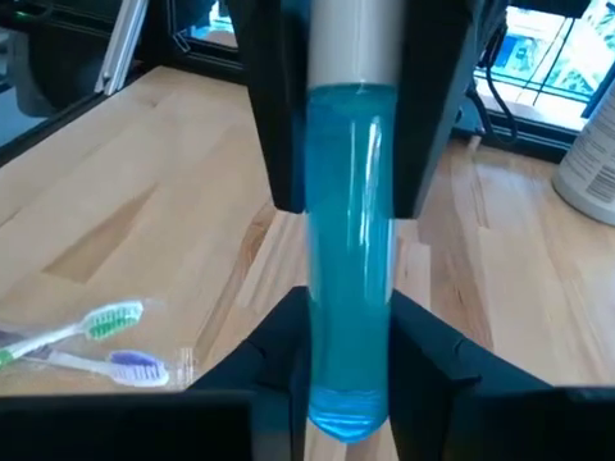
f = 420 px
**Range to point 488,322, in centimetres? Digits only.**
29.2

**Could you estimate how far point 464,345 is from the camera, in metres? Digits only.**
0.071

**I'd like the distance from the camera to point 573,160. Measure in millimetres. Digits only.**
428

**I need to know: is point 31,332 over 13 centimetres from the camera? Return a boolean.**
true

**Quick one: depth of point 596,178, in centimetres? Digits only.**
40.3

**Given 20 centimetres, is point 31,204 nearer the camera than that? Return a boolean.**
false

